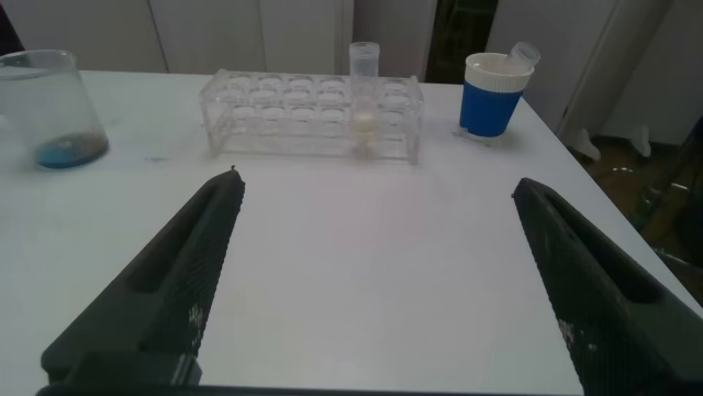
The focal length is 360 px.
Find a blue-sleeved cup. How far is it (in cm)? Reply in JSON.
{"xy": [497, 78], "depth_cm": 39.7}
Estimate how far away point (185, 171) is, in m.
0.392
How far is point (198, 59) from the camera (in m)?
1.360
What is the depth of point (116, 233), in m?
0.316
